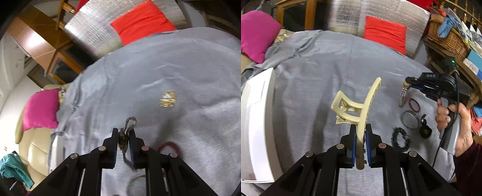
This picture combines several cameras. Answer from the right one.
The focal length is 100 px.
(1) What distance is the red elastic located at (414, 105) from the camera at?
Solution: about 295 mm
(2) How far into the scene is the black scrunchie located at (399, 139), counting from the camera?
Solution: about 205 mm
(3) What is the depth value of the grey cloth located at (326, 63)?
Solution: about 372 mm
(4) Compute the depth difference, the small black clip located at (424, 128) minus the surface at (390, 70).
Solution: about -201 mm
